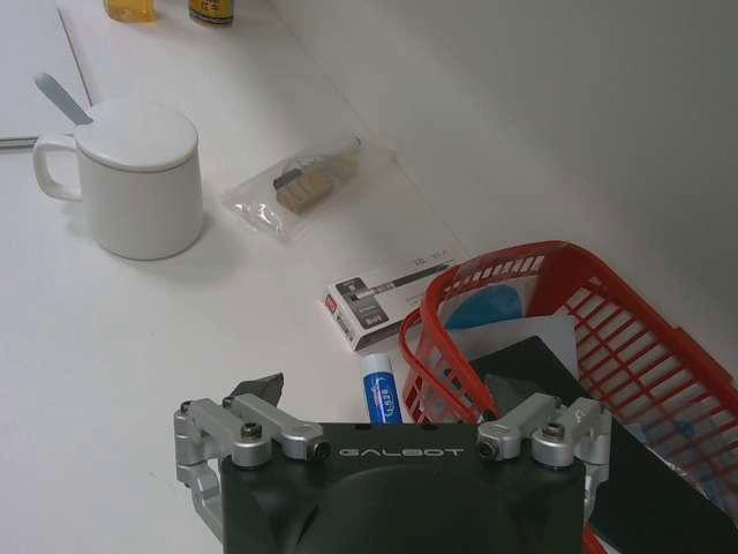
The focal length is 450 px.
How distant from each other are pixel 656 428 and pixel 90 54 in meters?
0.690

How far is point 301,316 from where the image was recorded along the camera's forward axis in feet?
1.243

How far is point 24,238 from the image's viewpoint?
0.355 metres

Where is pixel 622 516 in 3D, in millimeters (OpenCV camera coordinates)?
(146, 133, 253)

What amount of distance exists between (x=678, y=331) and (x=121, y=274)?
16.54 inches

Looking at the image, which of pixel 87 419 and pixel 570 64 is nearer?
pixel 87 419

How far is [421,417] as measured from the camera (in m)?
0.319

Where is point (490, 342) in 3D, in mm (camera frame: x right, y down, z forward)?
(96, 46, 342)

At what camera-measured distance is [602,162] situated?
34.1 centimetres

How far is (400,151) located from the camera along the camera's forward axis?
0.550 meters

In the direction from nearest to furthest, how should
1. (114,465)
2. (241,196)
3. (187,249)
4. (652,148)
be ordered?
1. (114,465)
2. (652,148)
3. (187,249)
4. (241,196)

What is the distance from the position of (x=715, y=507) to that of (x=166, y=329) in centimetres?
39.2

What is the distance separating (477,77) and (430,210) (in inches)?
5.85

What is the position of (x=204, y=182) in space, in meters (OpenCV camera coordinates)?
(-0.159, -0.098, 0.450)

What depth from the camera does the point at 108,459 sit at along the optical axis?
10.78 inches

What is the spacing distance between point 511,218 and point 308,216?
198 millimetres

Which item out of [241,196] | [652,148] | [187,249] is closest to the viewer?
[652,148]

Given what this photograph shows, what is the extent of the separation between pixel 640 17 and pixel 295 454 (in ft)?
1.140

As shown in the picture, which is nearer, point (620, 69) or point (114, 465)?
point (114, 465)

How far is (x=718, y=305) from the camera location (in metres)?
0.296

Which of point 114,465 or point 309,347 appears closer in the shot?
point 114,465

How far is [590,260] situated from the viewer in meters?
0.344

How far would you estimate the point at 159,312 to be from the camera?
34.6 cm
